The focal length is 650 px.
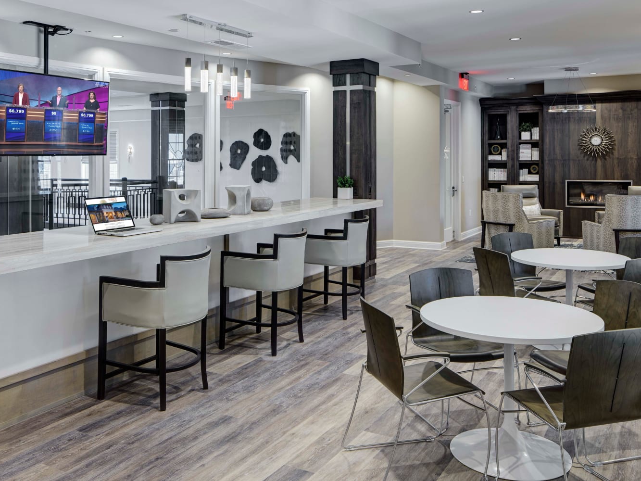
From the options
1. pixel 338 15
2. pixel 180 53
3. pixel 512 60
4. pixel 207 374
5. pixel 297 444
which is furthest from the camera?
pixel 512 60

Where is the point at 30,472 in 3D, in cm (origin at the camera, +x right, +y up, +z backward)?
(-128, -102, -279)

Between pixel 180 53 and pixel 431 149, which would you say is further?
pixel 431 149

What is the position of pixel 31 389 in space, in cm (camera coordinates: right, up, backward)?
(-155, -80, -339)

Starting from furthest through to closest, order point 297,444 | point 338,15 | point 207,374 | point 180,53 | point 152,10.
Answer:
point 180,53 → point 338,15 → point 152,10 → point 207,374 → point 297,444

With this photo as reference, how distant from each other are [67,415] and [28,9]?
357 centimetres

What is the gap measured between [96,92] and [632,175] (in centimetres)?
909

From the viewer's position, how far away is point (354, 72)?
7.29 meters

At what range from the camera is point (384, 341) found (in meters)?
2.71

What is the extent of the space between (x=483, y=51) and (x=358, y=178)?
2749mm

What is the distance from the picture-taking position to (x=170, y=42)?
6.90 meters

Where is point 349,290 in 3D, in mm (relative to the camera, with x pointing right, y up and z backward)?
(306, -526, -6887)

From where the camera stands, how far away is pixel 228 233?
14.5 feet

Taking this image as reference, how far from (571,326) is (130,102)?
563 centimetres

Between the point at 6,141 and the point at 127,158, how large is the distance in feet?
5.68

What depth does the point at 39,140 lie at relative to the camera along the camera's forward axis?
5903 millimetres

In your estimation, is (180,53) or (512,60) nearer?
(180,53)

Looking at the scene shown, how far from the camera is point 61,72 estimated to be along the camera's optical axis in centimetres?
629

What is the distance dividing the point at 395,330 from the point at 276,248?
1.97 m

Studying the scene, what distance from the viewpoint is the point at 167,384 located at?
397 cm

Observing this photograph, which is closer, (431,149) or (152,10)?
(152,10)

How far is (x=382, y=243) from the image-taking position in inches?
416

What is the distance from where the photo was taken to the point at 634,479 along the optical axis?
286 centimetres
